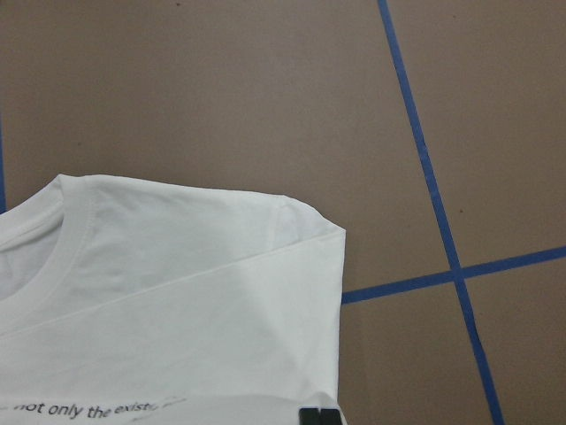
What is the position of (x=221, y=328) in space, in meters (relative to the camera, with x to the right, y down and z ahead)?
(-0.054, 0.102, 0.353)

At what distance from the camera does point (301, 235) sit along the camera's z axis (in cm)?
37.5

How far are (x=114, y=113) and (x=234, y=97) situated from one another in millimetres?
116

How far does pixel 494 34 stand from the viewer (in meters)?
0.440

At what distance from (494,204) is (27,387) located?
444mm

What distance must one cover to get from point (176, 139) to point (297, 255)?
0.524 ft

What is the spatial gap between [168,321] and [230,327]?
5.3 cm

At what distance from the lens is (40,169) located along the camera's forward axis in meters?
0.377

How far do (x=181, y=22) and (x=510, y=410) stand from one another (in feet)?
1.576

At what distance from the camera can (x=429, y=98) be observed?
1.372 ft

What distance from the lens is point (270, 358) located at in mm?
349

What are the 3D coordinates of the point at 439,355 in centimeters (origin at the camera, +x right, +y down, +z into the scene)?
(13.7, 12.8, 36.2)

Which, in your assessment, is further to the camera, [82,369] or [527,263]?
[527,263]

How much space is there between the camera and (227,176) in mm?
387

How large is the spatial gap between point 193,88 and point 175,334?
0.762 ft

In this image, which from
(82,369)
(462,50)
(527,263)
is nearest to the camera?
(82,369)

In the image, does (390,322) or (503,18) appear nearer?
(390,322)

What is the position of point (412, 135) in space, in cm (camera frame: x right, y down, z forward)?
(12.8, -7.5, 40.8)

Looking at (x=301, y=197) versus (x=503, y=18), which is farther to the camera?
(x=503, y=18)

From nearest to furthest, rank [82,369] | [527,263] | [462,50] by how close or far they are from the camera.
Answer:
1. [82,369]
2. [527,263]
3. [462,50]

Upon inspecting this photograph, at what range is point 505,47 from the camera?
17.24 inches

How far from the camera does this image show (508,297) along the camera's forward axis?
1.238 ft

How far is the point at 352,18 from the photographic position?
0.433 metres
